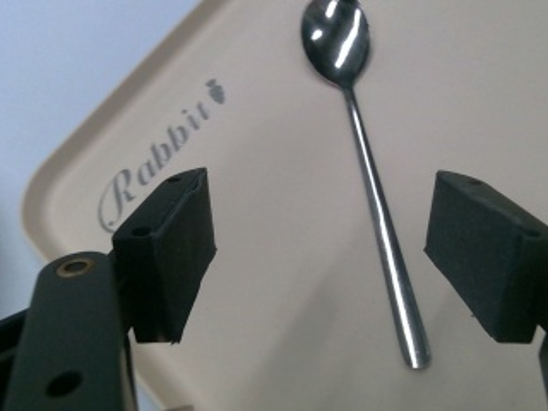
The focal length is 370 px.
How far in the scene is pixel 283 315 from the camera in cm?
15.7

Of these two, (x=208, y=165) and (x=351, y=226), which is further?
(x=208, y=165)

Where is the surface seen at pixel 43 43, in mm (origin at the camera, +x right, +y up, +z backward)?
(-171, 120, -285)

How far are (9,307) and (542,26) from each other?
0.997 feet

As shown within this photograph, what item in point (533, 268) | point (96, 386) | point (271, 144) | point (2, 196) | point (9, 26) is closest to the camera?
point (96, 386)

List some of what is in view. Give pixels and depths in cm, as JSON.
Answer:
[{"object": "tray", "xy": [482, 103], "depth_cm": 16.6}, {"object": "spoon", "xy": [370, 172], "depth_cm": 16.8}]

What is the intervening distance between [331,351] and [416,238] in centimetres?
5.8

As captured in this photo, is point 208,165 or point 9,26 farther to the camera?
point 9,26

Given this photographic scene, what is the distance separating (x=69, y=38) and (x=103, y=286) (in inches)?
10.91

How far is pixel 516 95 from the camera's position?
0.163m

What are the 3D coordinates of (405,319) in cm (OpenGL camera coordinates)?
(5.1, -4.4, -14.1)

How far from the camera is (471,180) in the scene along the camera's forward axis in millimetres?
98

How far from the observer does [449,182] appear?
97 millimetres

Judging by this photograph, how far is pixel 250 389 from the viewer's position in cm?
15.0

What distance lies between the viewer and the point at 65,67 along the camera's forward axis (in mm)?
267

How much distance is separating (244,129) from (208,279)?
81 millimetres

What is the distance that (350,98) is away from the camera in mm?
186

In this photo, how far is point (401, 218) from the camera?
158 millimetres
